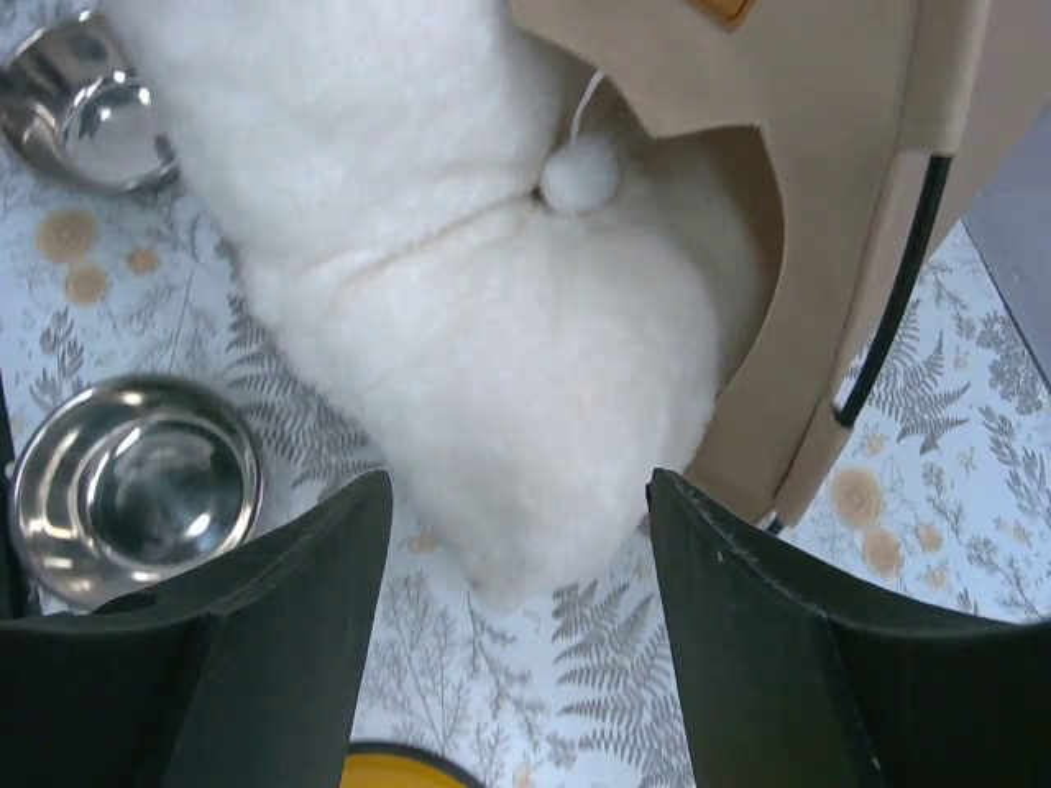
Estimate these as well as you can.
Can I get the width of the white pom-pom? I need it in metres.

Width-wise, the white pom-pom comes in at 0.043 m.

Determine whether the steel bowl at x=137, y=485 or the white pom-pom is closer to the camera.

Looking at the steel bowl at x=137, y=485 and the white pom-pom, what sits nearer the lens is the white pom-pom.

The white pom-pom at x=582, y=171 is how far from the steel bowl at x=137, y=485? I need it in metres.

In the real scene, the steel bowl at x=137, y=485 and the white pom-pom at x=582, y=171 are separated by 0.331 m, point to point.

